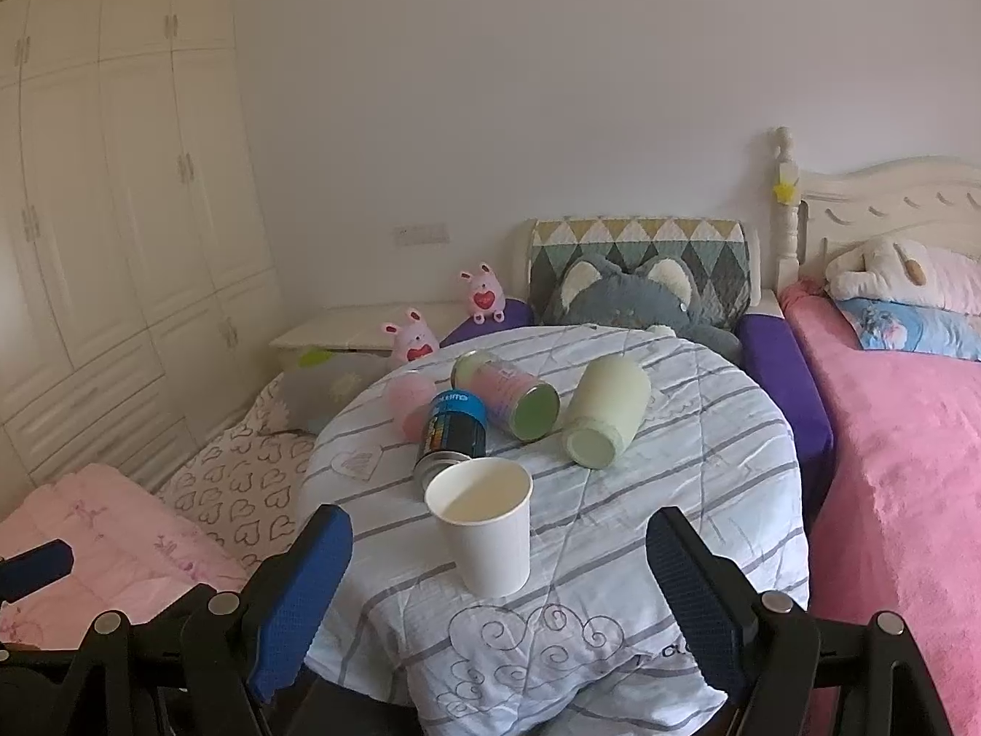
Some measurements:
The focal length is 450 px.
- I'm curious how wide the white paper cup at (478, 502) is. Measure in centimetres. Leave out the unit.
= 5.9
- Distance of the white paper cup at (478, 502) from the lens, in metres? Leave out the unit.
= 0.296
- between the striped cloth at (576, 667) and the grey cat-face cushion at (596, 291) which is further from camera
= grey cat-face cushion
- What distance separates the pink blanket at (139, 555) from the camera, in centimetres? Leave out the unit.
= 63.3
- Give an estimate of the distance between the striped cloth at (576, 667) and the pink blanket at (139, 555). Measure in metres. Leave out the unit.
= 0.847
